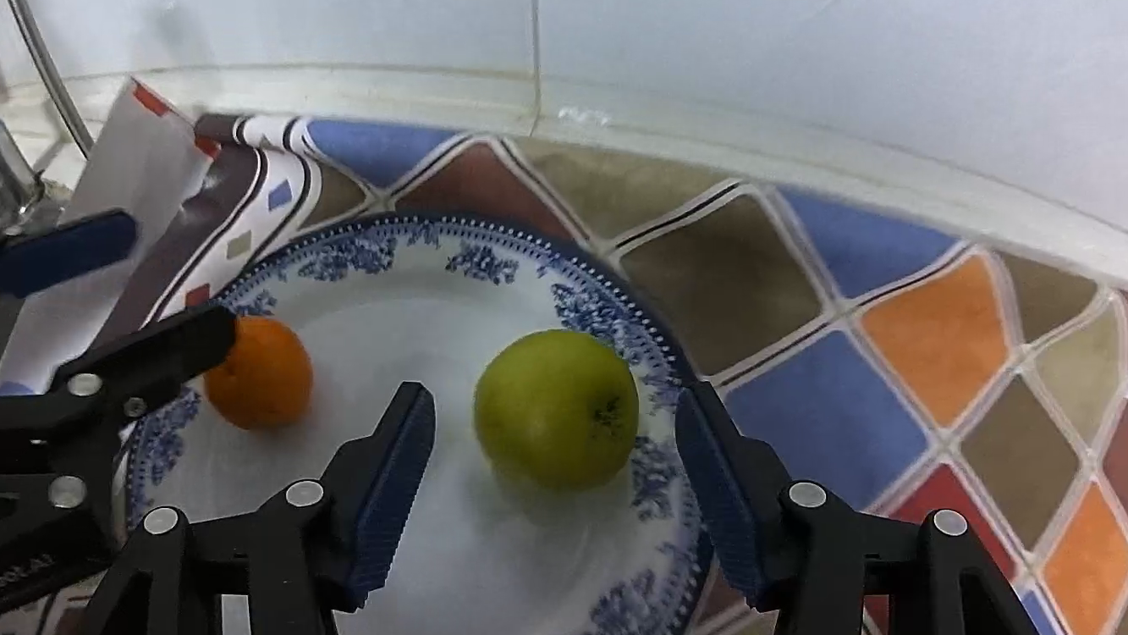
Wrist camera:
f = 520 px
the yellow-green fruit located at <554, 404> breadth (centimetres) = 4.7
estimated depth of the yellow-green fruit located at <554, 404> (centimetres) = 13.4
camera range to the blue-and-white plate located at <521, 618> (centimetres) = 12.6
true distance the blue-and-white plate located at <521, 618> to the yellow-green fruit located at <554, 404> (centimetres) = 6.9
